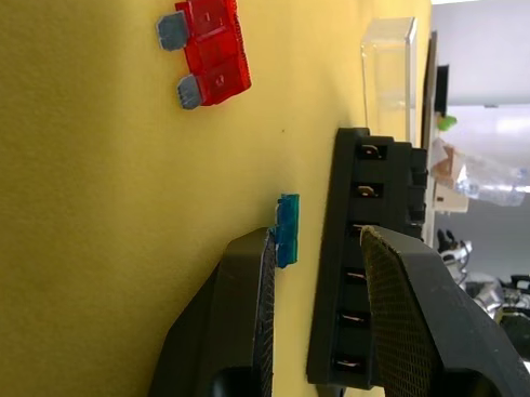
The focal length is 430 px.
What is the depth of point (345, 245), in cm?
15.2
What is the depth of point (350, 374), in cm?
14.1
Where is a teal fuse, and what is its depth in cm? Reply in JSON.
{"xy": [288, 230], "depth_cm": 11.0}
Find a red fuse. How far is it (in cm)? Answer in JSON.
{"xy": [211, 45], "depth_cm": 7.6}
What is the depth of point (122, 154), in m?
0.064
